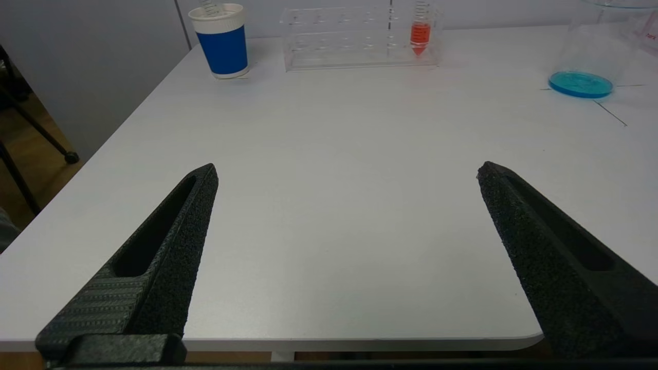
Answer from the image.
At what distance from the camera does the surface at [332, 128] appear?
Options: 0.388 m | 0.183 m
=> 0.388 m
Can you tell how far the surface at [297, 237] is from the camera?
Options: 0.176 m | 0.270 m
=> 0.270 m
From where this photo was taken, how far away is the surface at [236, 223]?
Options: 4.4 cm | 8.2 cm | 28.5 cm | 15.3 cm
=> 28.5 cm
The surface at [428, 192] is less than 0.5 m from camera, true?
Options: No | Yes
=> Yes
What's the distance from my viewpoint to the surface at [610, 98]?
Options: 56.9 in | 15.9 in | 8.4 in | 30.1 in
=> 15.9 in
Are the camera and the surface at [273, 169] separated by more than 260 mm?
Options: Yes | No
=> Yes
